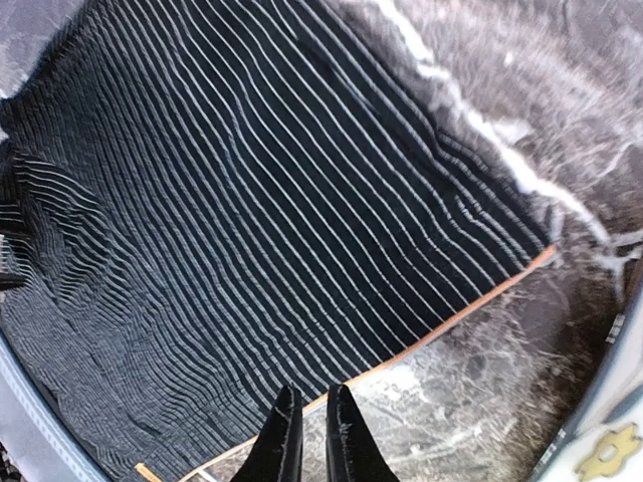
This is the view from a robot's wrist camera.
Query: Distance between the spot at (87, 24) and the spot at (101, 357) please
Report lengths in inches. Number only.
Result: 7.9
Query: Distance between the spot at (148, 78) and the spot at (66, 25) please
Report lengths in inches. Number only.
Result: 4.3
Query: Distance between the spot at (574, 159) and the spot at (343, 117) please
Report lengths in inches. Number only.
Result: 3.2
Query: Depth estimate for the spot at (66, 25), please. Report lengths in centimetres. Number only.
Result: 15.3
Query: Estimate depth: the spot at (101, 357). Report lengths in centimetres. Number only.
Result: 17.3
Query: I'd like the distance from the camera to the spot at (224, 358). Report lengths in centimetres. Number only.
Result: 14.2
